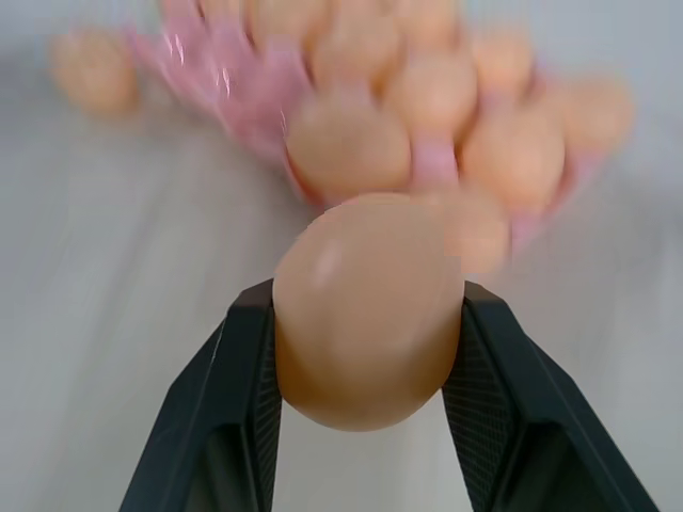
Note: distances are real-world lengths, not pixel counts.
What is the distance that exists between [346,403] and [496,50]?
17.9cm

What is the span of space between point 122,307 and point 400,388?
5.78 inches

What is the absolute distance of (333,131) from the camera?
0.16 meters

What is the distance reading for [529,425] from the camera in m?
0.06

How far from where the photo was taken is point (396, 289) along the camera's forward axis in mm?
75

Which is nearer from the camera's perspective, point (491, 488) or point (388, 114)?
point (491, 488)

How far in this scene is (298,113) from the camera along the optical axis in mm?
168

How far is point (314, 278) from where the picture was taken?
0.249 feet

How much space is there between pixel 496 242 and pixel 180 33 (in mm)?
202

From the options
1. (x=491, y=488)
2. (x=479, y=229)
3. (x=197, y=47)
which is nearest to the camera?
(x=491, y=488)

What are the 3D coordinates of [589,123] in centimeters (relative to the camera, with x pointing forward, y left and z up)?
(17.5, -10.6, 5.5)

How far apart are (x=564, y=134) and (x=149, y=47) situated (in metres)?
0.21

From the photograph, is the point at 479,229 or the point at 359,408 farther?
the point at 479,229

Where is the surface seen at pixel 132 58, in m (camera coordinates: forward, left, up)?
(0.222, 0.108, 0.105)

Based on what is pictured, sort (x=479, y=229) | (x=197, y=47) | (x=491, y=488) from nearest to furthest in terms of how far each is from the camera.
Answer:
(x=491, y=488) < (x=479, y=229) < (x=197, y=47)

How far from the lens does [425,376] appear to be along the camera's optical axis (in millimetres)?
76

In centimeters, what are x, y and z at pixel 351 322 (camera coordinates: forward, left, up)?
(7.3, -0.3, -1.2)

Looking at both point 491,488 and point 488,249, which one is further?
point 488,249

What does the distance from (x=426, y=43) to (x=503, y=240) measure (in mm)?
114

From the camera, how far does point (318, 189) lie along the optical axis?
0.547 ft

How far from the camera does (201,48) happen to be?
218 millimetres

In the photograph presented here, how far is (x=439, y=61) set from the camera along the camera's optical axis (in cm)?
17.7
